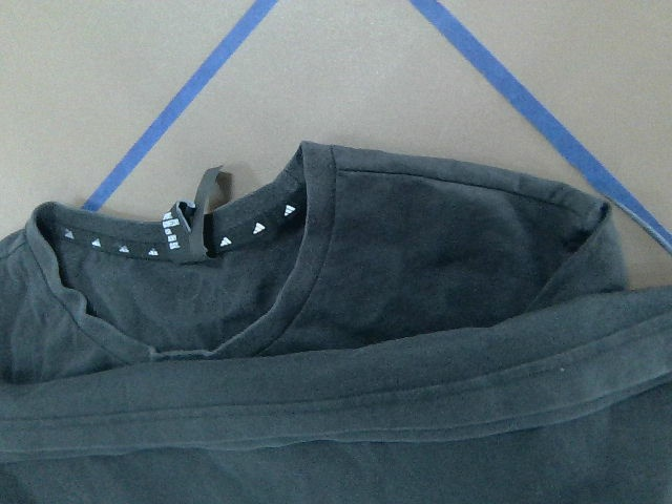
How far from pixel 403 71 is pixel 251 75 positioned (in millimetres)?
86

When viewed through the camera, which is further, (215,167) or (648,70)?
(215,167)

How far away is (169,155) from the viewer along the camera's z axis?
0.951 feet

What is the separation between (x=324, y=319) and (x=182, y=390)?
3.49 inches

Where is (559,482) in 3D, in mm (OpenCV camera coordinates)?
(102, 107, 223)

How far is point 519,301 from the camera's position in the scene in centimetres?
24.1

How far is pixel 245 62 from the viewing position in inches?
10.82

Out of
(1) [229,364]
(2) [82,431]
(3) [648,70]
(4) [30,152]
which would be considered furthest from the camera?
(4) [30,152]

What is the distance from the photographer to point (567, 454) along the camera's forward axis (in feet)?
0.725

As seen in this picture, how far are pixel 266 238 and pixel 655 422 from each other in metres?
0.207

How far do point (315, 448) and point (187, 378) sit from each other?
0.265 feet

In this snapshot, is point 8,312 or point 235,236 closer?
point 235,236

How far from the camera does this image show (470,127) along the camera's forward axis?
245 millimetres

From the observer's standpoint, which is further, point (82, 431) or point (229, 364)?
point (82, 431)

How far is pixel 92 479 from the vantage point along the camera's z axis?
0.293 m

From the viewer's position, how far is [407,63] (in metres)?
0.252

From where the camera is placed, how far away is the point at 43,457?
0.302 meters

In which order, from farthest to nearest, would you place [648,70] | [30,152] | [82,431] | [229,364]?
[30,152]
[82,431]
[229,364]
[648,70]

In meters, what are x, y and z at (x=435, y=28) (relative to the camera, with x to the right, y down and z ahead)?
(0.050, -0.113, 0.247)

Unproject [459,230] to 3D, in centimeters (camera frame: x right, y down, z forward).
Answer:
(6.2, -1.0, 24.5)

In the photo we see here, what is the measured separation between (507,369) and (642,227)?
94mm

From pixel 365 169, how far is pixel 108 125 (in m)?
0.167

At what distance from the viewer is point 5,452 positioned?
11.94 inches
